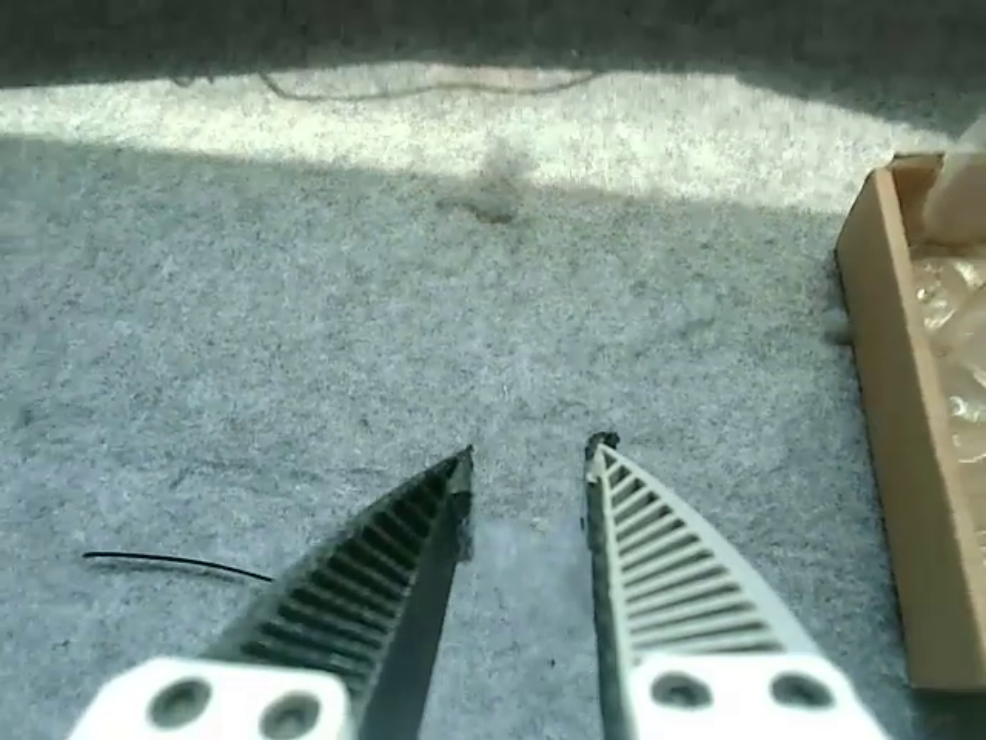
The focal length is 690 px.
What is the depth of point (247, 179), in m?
0.297
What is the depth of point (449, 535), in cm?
12.1
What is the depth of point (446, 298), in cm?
26.4
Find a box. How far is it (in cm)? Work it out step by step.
Location: (897, 418)
Edge pixels: (910, 153), (910, 680)
Span in the image = 680 - 153 = 527 px
Physical span ≈ 16.0 cm
Distance = focal length * physical span / span in the image = 690 * 16.0 / 527 = 20.9 cm
